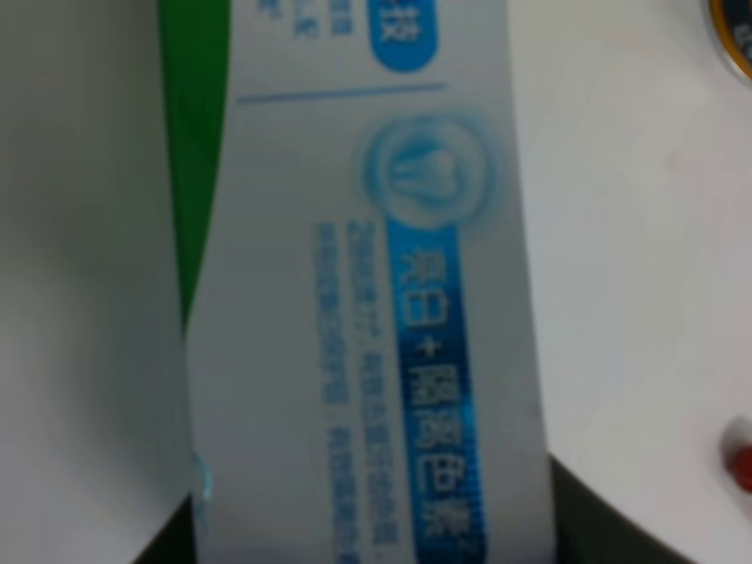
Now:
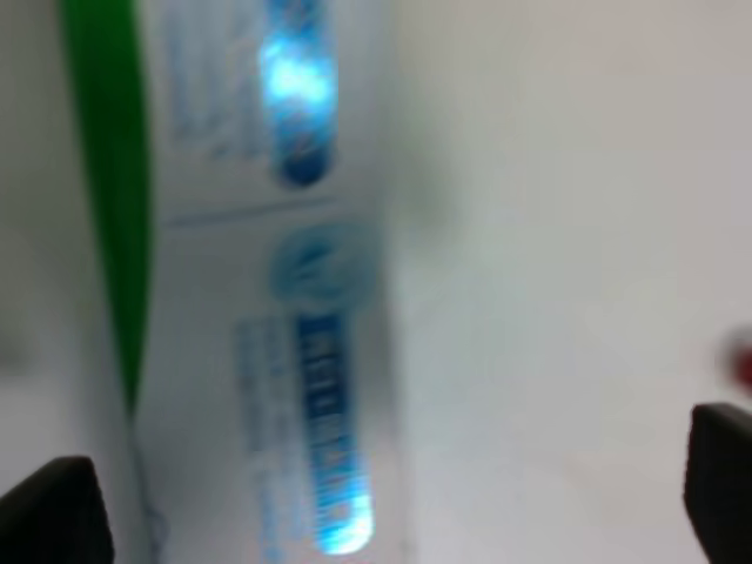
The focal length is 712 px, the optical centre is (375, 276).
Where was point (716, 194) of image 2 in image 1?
[681, 260]
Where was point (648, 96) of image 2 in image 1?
[642, 168]
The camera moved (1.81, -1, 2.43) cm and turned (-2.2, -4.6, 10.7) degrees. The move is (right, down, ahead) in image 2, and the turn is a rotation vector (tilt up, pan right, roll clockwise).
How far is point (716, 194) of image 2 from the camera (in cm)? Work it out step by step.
In image 1: (681, 260)
Lens distortion: small
Without the rotation = (681, 260) rotated by (2.2, 4.6, -10.7) degrees = (741, 167)
Shift in y = 167 - 194 = -27 px
Pixels from centre = 167 - 276 = -109 px
Depth = (focal length * move down - pixels from centre * move ahead) / shift = (712 * (-1) - (-109) * 2.43) / (-27) = (-712 - (-264.87)) / (-27) = -447.13 / (-27) = 16.6 cm
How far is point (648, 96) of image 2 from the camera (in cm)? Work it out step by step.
In image 1: (642, 168)
Lens distortion: small
Without the rotation = (642, 168) rotated by (2.2, 4.6, -10.7) degrees = (683, 81)
Shift in x = 683 - 648 = 35 px
Pixels from centre = 683 - 375 = 308 px
Depth = (focal length * move right - pixels from centre * move ahead) / shift = (712 * 1.81 - 308 * 2.43) / 35 = (1288.72 - 748.44) / 35 = 540.28 / 35 = 15.4 cm
